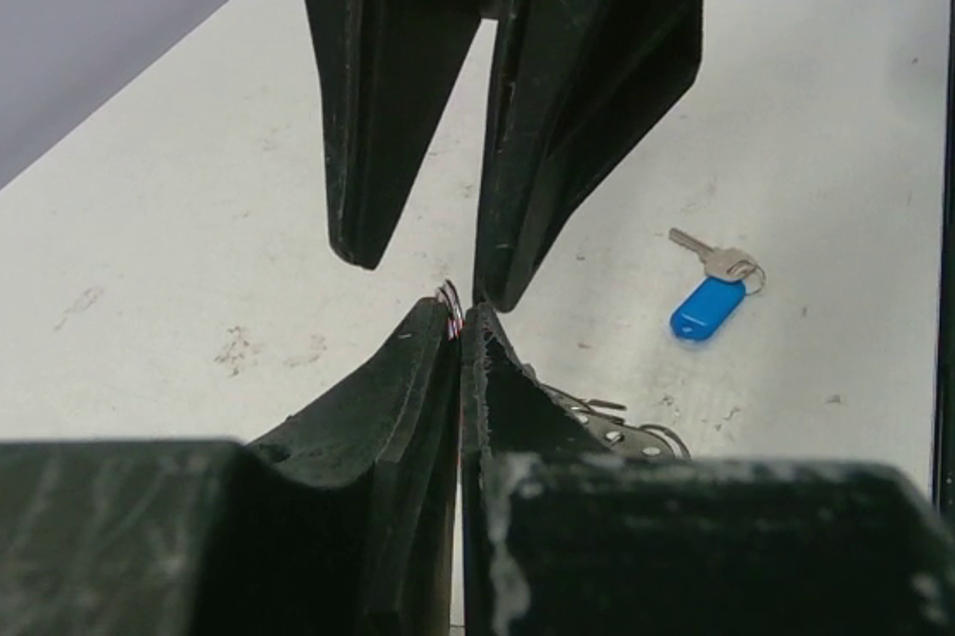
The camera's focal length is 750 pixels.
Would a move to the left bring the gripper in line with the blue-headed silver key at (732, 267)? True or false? false
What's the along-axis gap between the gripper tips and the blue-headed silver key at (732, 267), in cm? 15.2 cm
